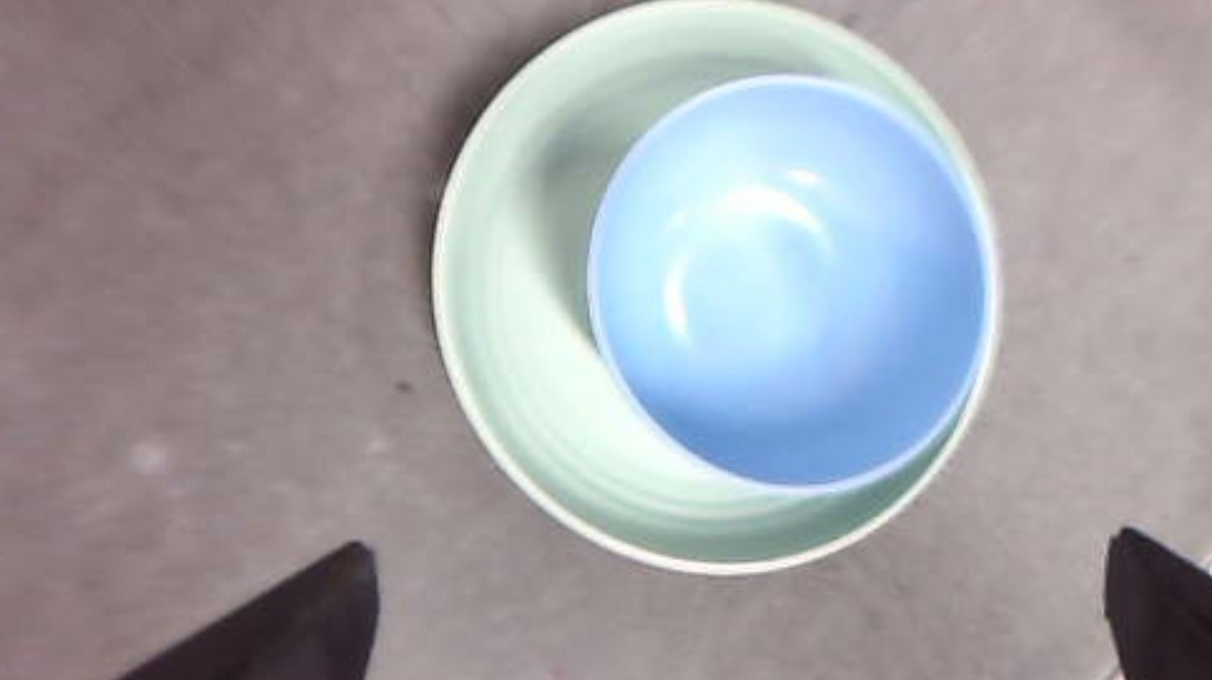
- the blue bowl at (791, 267) span across: 135 mm
